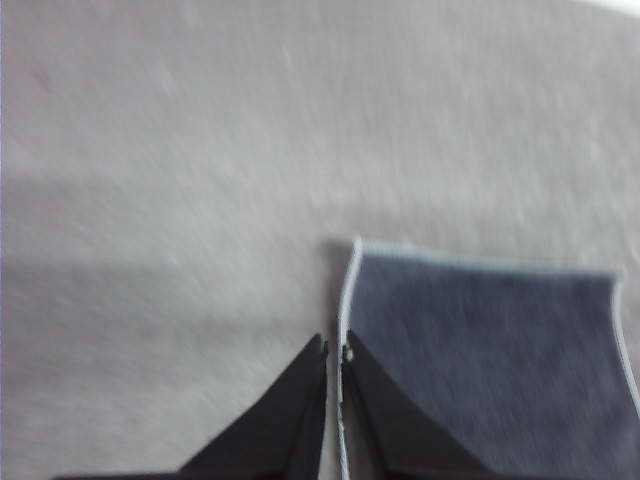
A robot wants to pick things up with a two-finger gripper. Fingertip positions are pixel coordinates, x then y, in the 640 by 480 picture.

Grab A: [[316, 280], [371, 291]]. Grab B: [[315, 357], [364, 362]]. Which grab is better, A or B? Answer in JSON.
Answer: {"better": "A", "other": "misses"}

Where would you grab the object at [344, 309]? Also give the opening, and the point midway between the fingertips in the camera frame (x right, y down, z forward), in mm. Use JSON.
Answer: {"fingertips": [[335, 245], [355, 354]], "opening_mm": 75, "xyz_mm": [8, 39, 302]}

